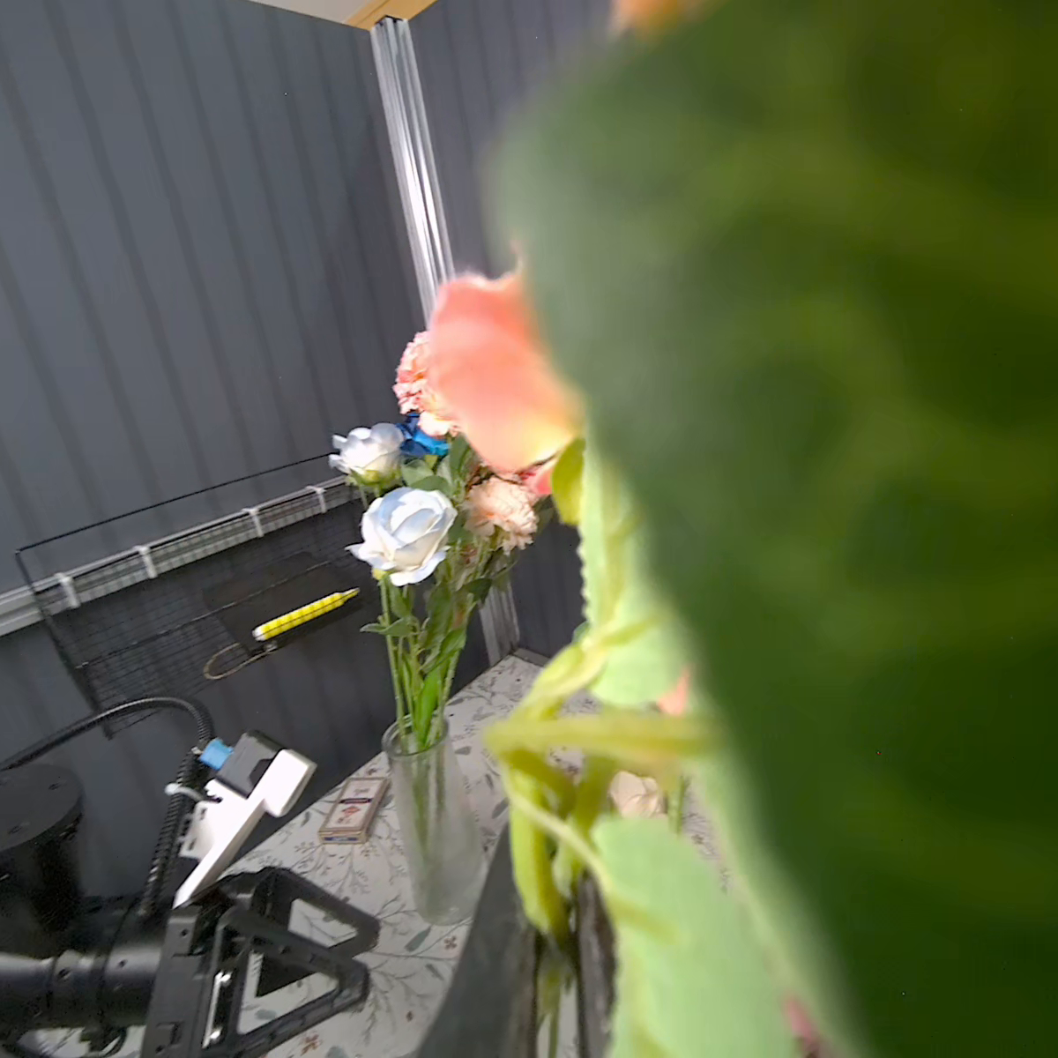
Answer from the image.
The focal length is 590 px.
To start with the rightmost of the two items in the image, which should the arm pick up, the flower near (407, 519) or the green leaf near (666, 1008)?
The green leaf
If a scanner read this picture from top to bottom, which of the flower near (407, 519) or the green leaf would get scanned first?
The flower
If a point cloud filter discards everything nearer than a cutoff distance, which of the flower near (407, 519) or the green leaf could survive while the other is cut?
The flower
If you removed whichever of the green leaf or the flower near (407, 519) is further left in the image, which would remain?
The green leaf
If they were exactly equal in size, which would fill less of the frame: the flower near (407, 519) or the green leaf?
The flower
